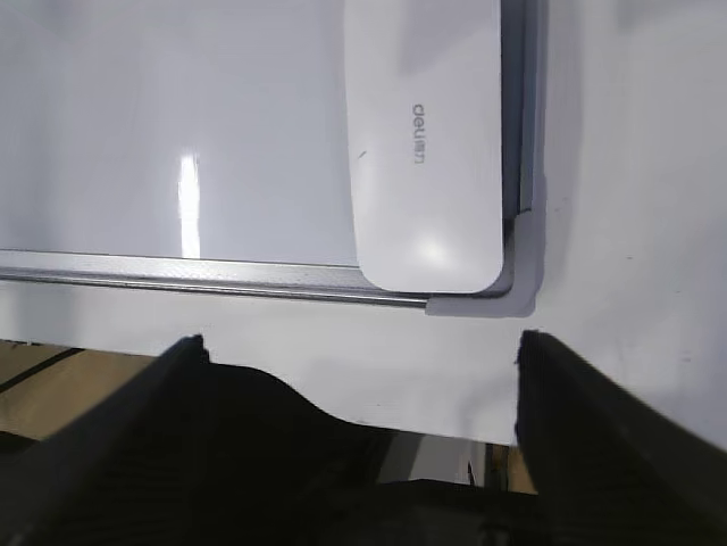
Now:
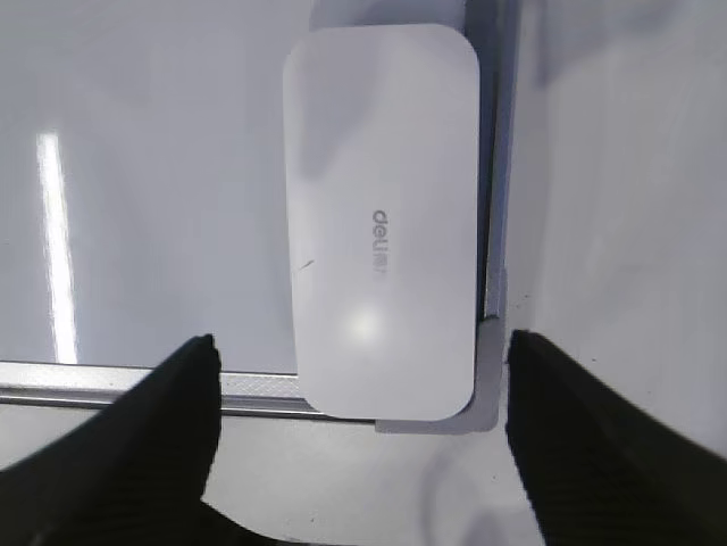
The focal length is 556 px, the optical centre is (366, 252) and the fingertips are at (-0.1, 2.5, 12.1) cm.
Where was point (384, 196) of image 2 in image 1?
[422, 92]
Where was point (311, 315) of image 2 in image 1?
[365, 198]
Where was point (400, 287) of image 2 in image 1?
[437, 173]
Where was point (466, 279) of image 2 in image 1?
[492, 160]
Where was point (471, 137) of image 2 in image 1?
[494, 37]
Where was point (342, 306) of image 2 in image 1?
[390, 190]
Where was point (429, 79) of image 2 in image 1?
out of view
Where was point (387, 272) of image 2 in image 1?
[426, 157]
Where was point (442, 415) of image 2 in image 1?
[477, 288]
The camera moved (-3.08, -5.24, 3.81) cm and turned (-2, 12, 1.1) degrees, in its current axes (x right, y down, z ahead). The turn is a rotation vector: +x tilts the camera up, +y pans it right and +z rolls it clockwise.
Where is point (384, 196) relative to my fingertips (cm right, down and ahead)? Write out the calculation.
In image 1: (422, 92)
Lens distortion: small
Corrected for the turn = (422, 92) rotated by (2, -12, -1.1) degrees = (302, 71)
Disparity in y = 71 - 196 = -125 px
Pixels from centre = 71 - 252 = -181 px
Depth = (focal length * move down - pixels from centre * move ahead) / disparity = (556 * (-5.24) - (-181) * 3.81) / (-125) = (-2913.44 - (-689.61)) / (-125) = -2223.83 / (-125) = 17.8 cm
Right of the camera = (x - centre x) * depth / focal length = (384 - 366) * 17.8 / 556 = 0.6 cm
Down from the camera = (y - centre y) * depth / focal length = (196 - 252) * 17.8 / 556 = -1.8 cm
From the fingertips = (right, down, depth) - fingertips = (0.6, -1.8, 17.8) - (-0.1, 2.5, 12.1) = (0.7, -4.3, 5.7) cm
Between the fingers? no
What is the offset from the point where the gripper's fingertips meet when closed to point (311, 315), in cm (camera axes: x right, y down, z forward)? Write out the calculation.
In image 1: (365, 198)
Lens distortion: small
Corrected for the turn = (365, 198) rotated by (2, -12, -1.1) degrees = (245, 178)
Disparity in y = 178 - 315 = -137 px
Pixels from centre = 178 - 252 = -74 px
Depth = (focal length * move down - pixels from centre * move ahead) / disparity = (556 * (-5.24) - (-74) * 3.81) / (-137) = (-2913.44 - (-281.94)) / (-137) = -2631.5 / (-137) = 19.2 cm
Right of the camera = (x - centre x) * depth / focal length = (311 - 366) * 19.2 / 556 = -1.9 cm
Down from the camera = (y - centre y) * depth / focal length = (315 - 252) * 19.2 / 556 = 2.2 cm
From the fingertips = (right, down, depth) - fingertips = (-1.9, 2.2, 19.2) - (-0.1, 2.5, 12.1) = (-1.8, -0.3, 7.1) cm
Between the fingers? no
